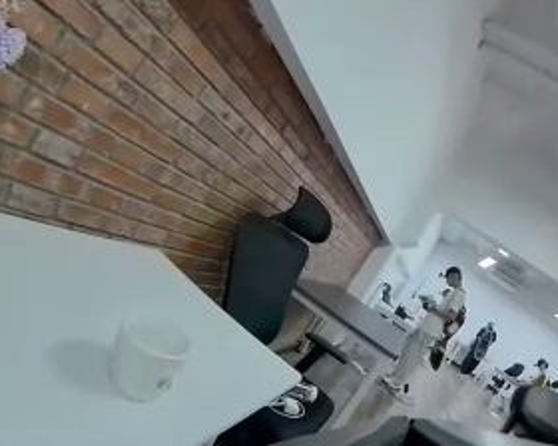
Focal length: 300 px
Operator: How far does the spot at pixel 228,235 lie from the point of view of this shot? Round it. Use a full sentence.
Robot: In this image, the depth of the spot at pixel 228,235 is roughly 1.2 m.
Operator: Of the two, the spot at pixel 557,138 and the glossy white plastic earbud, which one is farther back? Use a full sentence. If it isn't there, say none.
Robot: none
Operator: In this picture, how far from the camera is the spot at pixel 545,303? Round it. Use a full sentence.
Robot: The depth of the spot at pixel 545,303 is 3.6 m.
